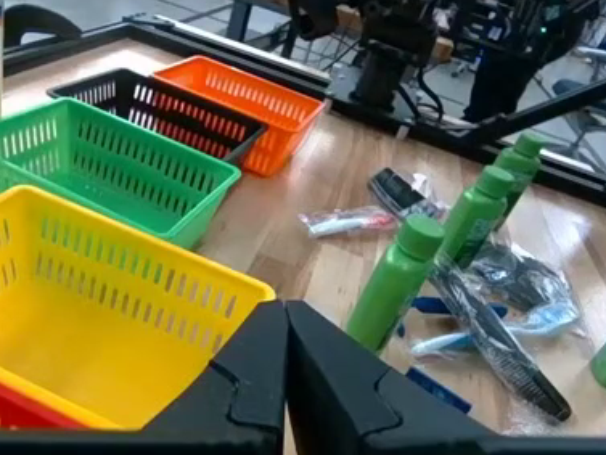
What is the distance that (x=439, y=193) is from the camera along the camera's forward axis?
60.5cm

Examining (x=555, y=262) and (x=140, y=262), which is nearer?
(x=140, y=262)

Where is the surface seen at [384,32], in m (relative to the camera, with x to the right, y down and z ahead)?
(0.101, -0.247, 0.686)

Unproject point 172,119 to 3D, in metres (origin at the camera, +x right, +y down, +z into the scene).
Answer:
(-0.124, -0.102, 0.487)

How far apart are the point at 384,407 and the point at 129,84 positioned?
1.572 feet

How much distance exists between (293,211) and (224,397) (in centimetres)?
39.8

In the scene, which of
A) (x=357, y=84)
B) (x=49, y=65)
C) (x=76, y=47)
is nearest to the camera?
(x=49, y=65)

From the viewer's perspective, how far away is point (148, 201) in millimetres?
393

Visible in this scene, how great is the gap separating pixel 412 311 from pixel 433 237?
120 millimetres

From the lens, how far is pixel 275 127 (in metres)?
0.468

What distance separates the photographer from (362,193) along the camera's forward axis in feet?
1.767

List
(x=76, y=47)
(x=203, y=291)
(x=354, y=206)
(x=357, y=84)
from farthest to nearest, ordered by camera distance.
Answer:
(x=357, y=84) > (x=76, y=47) > (x=354, y=206) > (x=203, y=291)

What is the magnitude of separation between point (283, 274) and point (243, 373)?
308mm

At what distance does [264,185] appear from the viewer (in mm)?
487

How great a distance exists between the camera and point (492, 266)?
48.3cm

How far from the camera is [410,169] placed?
64.1 cm

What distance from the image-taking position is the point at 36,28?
594mm

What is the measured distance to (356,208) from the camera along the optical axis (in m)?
0.505

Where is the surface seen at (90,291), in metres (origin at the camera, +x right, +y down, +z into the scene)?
(-0.123, 0.037, 0.287)

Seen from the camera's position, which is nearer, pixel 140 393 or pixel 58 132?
pixel 140 393

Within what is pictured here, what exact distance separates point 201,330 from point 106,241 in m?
0.071

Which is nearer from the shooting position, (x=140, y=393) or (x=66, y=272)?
(x=140, y=393)

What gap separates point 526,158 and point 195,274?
37.9 cm
